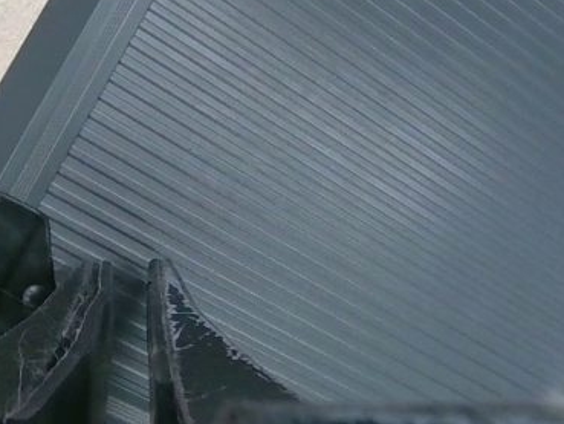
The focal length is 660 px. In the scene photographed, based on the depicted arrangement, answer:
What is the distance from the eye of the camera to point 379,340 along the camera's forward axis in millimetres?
183

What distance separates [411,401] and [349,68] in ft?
0.307

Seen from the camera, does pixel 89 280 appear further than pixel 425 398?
No

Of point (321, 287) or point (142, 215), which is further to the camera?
point (321, 287)

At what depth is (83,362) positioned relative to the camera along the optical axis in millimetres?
91

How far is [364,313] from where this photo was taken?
7.14 inches

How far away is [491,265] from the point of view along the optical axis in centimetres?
19.8

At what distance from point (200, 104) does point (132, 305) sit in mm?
51

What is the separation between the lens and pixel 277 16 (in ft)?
0.546

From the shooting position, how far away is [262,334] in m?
0.169

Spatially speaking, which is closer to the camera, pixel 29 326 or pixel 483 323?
pixel 29 326

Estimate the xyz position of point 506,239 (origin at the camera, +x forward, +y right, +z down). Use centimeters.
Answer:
(19.9, 6.2, 0.7)

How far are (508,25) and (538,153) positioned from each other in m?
0.038

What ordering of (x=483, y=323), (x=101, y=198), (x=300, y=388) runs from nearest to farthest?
1. (x=101, y=198)
2. (x=300, y=388)
3. (x=483, y=323)

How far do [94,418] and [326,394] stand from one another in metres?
0.081

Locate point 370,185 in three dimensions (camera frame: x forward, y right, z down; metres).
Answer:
(0.180, 0.022, -0.007)

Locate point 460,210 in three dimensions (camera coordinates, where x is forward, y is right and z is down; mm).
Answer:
(193, 48, -1)

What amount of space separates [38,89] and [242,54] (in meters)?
0.051

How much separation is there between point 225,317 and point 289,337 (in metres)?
0.018

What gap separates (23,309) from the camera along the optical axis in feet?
0.466

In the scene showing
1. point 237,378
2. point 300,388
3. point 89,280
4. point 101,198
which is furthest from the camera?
point 300,388

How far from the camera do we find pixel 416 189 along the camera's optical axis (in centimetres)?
18.6

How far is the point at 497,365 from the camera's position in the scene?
20.0cm
